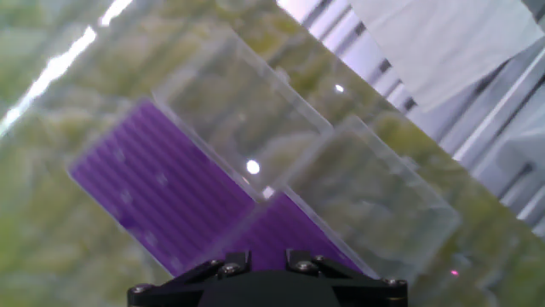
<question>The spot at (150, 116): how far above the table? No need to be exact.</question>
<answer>4 cm</answer>
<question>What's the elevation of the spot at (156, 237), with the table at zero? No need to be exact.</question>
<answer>4 cm</answer>
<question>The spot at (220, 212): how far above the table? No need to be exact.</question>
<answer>4 cm</answer>
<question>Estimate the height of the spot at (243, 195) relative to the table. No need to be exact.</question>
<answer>4 cm</answer>
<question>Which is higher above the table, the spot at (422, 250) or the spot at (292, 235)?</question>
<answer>the spot at (292, 235)</answer>
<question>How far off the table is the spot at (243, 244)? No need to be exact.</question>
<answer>4 cm</answer>
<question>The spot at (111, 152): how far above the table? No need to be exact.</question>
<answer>4 cm</answer>
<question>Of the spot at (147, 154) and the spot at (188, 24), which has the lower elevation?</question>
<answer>the spot at (188, 24)</answer>
